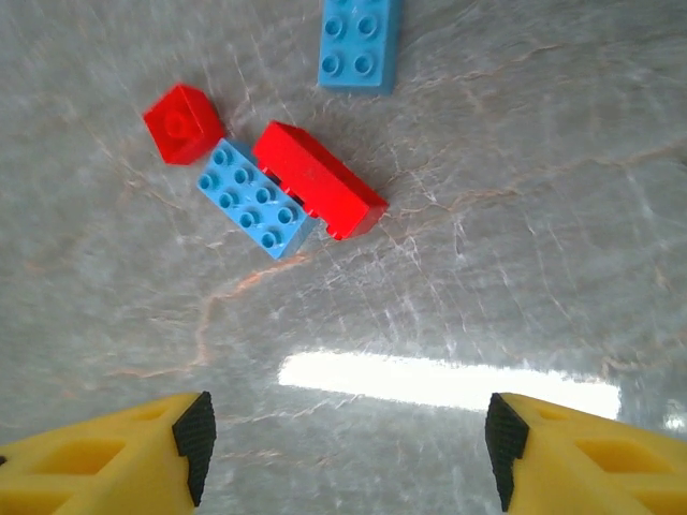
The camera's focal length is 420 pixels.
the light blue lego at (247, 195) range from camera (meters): 0.220
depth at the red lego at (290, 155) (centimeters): 19.4
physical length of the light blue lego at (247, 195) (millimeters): 67
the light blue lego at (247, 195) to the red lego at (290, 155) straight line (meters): 0.040
